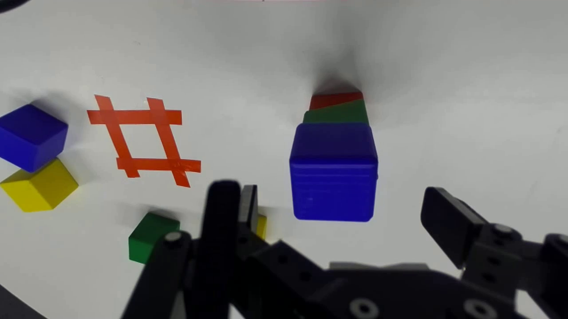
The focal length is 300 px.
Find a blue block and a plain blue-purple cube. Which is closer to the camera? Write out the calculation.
Blue block: pixel (32, 131), depth ≈ 34.4 cm
Plain blue-purple cube: pixel (334, 161), depth ≈ 17.2 cm
Compare the depths: 17.2 < 34.4
Answer: plain blue-purple cube
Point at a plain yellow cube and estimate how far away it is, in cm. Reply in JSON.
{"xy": [38, 189], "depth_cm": 37.8}
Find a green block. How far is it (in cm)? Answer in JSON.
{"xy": [154, 226], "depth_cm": 42.5}
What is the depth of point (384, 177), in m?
0.349
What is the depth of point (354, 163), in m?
0.169
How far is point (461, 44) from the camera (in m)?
0.263
